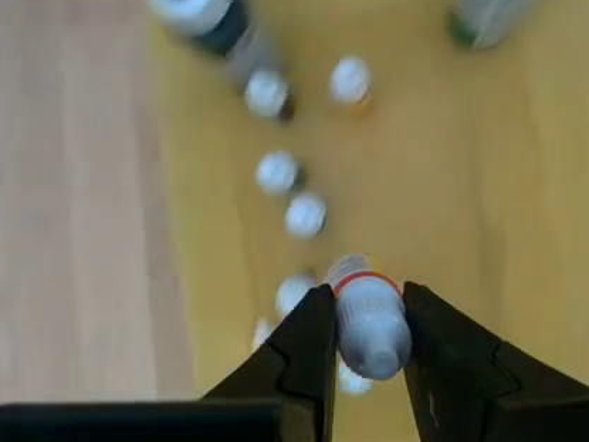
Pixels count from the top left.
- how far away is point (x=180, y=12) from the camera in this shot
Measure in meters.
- approx. 0.171 meters
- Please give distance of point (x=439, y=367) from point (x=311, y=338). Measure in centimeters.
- approx. 2.2 centimeters
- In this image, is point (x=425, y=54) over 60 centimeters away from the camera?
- no
